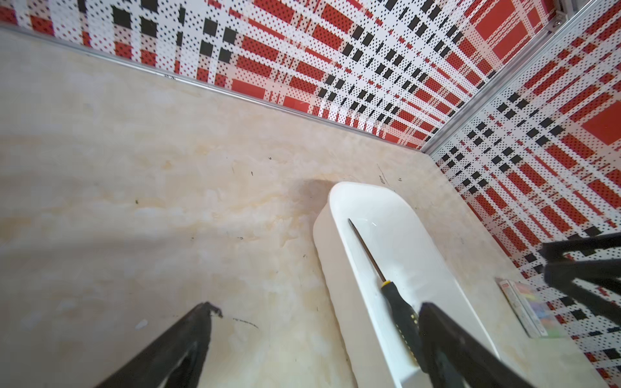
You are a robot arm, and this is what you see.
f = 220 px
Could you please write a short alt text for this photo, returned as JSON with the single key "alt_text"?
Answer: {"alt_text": "A white container holding a screwdriver on a beige surface, with red, black and white checked panels behind."}
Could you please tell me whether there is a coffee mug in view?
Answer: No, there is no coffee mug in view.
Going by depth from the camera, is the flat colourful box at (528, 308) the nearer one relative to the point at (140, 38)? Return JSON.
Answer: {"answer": false}
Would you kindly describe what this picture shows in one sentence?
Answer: A screwdriver with a dark handle lies in a white, round-ended container on a marked beige surface, with red, black and white checked panels around the edge, a small flat colourful item to the right, and dark gripper parts in the foreground.
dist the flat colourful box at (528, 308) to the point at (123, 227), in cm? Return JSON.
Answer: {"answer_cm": 67.3}
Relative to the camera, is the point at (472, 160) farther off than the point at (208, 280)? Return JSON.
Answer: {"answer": true}
